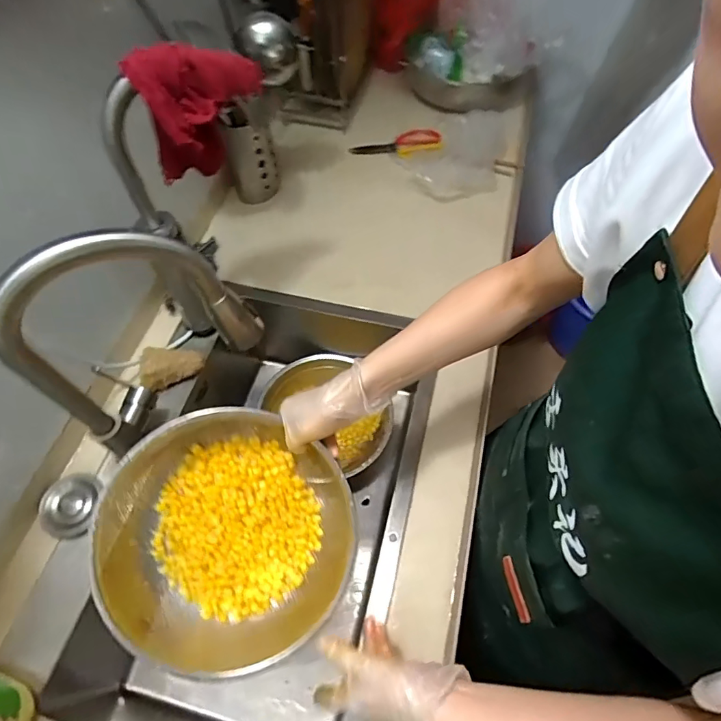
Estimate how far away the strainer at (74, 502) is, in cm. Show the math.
Opposite edges: (70, 474), (70, 539)
Real size across the line of sight ≈ 9.0 cm
Size in the image = 539 − 474 = 65 px
Focal length ≈ 470 px
Distance = focal length × real size / size in the image = 470 × 9.0 / 65 = 65.1 cm
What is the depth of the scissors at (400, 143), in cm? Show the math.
Opposite edges: (351, 153), (441, 135)
Real size across the line of sight ≈ 20.3 cm
Size in the image = √((441 − 351)² + (153 − 135)²) = 92 px
Distance = focal length × real size / size in the image = 470 × 20.3 / 92 = 103.7 cm
